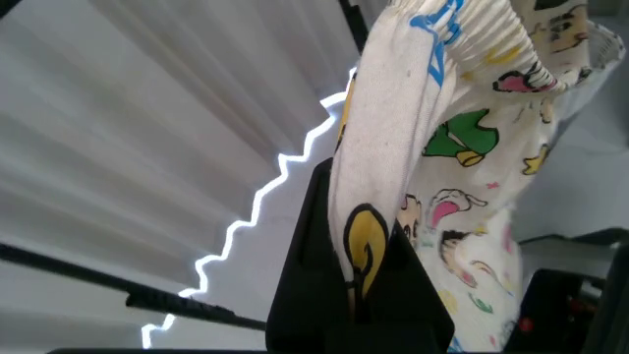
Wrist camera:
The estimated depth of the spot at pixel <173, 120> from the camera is 1.028 m.
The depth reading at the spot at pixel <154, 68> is 0.923 m.
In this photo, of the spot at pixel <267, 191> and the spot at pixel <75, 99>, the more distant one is the spot at pixel <267, 191>.
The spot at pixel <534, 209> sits 1.006 m from the camera.
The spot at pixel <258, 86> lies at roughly 1.196 m from the camera.
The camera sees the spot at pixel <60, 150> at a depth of 0.831 m.
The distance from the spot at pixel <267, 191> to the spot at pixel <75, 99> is 0.803 m.
